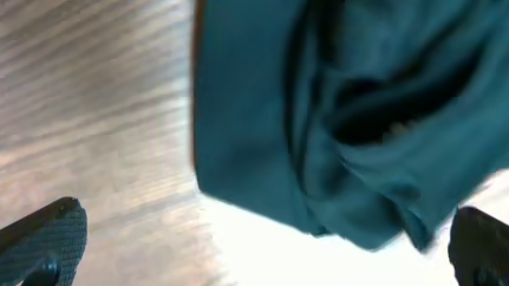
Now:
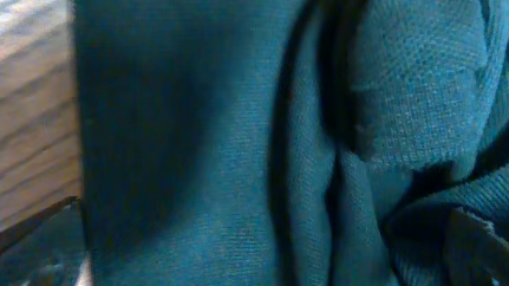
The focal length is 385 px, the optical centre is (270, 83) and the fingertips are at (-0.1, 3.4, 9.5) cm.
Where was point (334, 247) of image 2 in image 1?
[308, 106]
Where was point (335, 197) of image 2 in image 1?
[318, 84]
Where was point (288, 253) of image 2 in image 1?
[290, 105]
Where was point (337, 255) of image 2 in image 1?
[309, 110]
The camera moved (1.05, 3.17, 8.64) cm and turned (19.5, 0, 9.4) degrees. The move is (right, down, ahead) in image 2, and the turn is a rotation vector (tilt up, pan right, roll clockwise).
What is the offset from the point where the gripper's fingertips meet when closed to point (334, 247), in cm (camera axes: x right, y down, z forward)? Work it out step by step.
Match in image 1: (308, 106)
Lens distortion: small
With the camera's turn undone = (308, 106) rotated by (-19.5, 0, -9.4) degrees = (326, 238)
Disparity in y = 238 − 247 = -9 px, too small to triangulate
Depth by eye ≈ 9.5 cm
Right of the camera = (x − centre x) × depth ÷ focal length = (334 − 270) × 9.5 ÷ 385 = 1.6 cm
Down from the camera = (y − centre y) × depth ÷ focal length = (247 − 83) × 9.5 ÷ 385 = 4.0 cm
From the fingertips = (right, down, depth) − fingertips = (1.6, 4.0, 9.5) − (-0.1, 3.4, 9.5) = (1.7, 0.6, 0.0) cm
Between the fingers? yes
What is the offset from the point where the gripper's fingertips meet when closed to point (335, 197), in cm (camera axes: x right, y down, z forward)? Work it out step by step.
Match in image 1: (318, 84)
Lens distortion: small, but there's too little parallax to triangulate reliably
Depth by eye ≈ 9.3 cm
Right of the camera = (x − centre x) × depth ÷ focal length = (335 − 270) × 9.3 ÷ 385 = 1.6 cm
Down from the camera = (y − centre y) × depth ÷ focal length = (197 − 83) × 9.3 ÷ 385 = 2.8 cm
From the fingertips = (right, down, depth) − fingertips = (1.6, 2.8, 9.3) − (-0.1, 3.4, 9.5) = (1.7, -0.6, -0.2) cm
Between the fingers? yes
